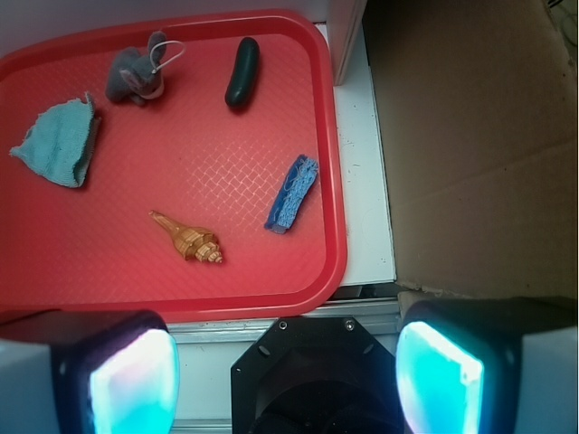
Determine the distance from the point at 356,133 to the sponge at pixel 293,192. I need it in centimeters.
9.7
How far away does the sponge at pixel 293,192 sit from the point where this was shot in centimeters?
29.7
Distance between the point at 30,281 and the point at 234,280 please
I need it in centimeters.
22.3
